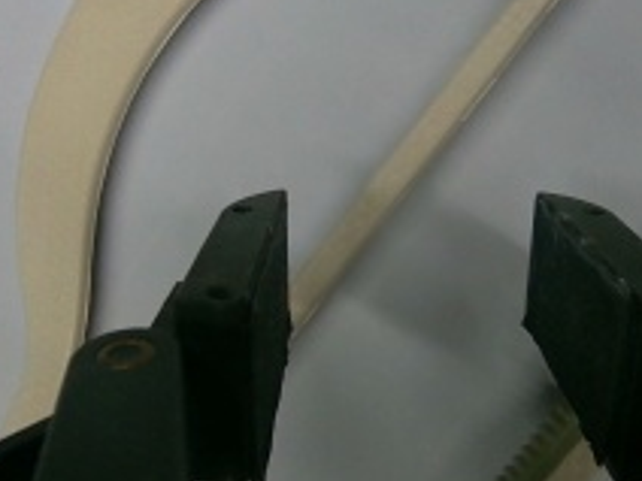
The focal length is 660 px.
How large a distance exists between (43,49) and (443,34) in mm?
78

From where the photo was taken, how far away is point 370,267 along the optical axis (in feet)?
0.414

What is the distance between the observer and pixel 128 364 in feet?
0.227

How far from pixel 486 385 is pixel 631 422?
56mm

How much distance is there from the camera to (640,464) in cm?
7.2

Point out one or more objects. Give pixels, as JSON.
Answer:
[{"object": "hanger", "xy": [110, 34]}]

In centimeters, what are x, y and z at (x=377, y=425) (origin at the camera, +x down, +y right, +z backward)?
(3.6, 1.1, -12.9)

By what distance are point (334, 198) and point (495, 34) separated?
0.043 m

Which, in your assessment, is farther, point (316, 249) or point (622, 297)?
point (316, 249)

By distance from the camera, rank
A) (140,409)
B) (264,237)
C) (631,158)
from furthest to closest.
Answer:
(631,158) > (264,237) > (140,409)

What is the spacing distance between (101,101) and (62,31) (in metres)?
0.016

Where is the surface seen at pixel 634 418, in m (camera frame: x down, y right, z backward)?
(0.019, 0.034, -0.069)

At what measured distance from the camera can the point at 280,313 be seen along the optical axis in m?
0.089

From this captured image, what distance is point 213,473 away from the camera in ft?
0.254

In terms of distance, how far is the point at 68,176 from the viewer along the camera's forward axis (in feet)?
0.432

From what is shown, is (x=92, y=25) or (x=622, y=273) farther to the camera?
(x=92, y=25)

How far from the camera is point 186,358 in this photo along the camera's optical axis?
0.240 ft

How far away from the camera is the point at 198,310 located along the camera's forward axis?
7.2 centimetres
